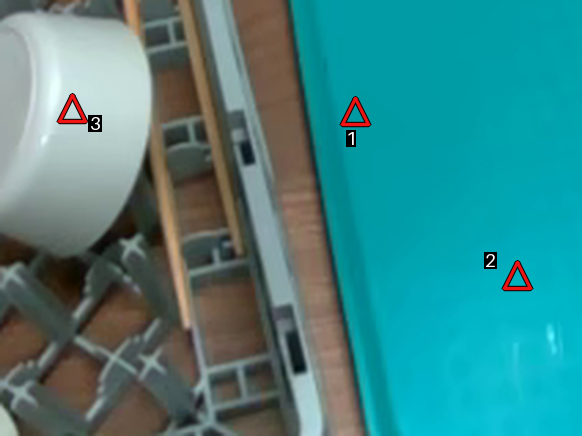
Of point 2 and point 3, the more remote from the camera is point 2.
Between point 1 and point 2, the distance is 133mm.
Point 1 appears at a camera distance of 514mm.
